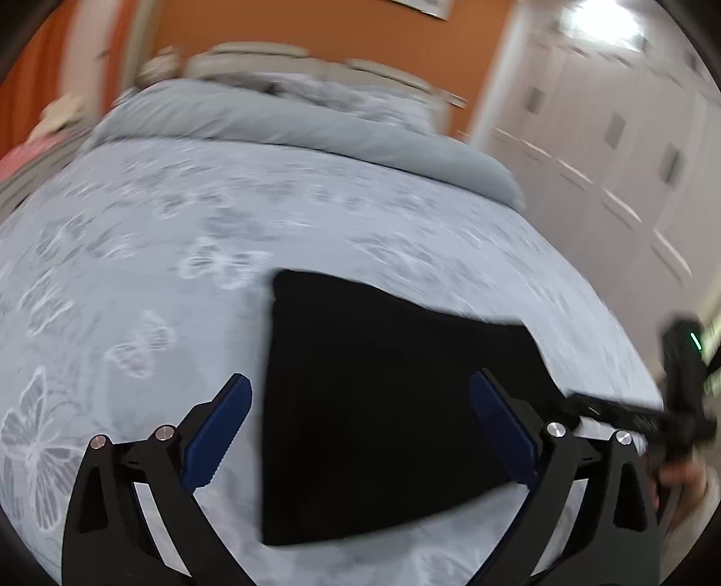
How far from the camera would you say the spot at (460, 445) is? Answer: The range from the camera to the spot at (460, 445) is 19.8 centimetres.
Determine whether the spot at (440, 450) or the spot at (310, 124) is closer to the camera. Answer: Of the spot at (440, 450) and the spot at (310, 124), the lower depth value goes to the spot at (440, 450).
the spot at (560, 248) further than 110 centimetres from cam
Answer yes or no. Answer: Yes.
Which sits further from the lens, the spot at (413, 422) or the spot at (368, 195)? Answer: Checking the spot at (368, 195) against the spot at (413, 422), the farther from the camera turns out to be the spot at (368, 195).
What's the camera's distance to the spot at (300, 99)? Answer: The camera sees the spot at (300, 99) at a depth of 109.2 centimetres.
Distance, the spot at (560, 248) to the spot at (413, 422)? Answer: The spot at (560, 248) and the spot at (413, 422) sit about 174.2 centimetres from each other.
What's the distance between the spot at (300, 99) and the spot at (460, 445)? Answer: The distance separating the spot at (300, 99) and the spot at (460, 445) is roughly 144.4 centimetres.
